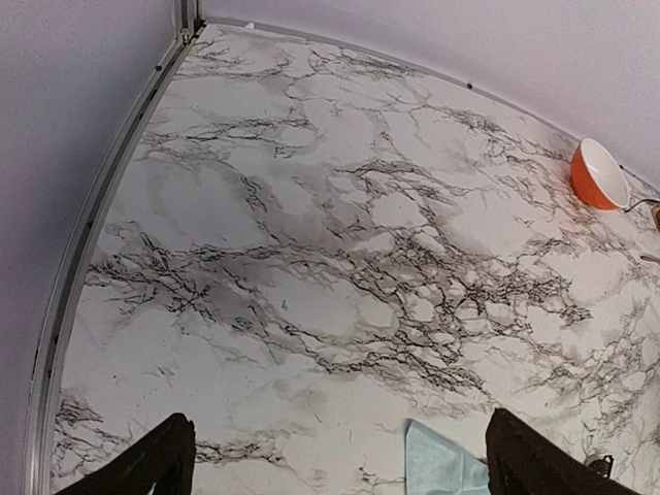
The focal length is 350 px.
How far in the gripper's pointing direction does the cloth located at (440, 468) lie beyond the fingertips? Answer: In the gripper's forward direction, the gap from the tips to the cloth measures 9.0 cm.
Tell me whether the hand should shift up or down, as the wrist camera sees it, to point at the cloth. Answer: To point right at the cloth, the image-frame shift for the gripper is down.
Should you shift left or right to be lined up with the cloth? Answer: To bring the tool in line with the cloth, nudge it right.
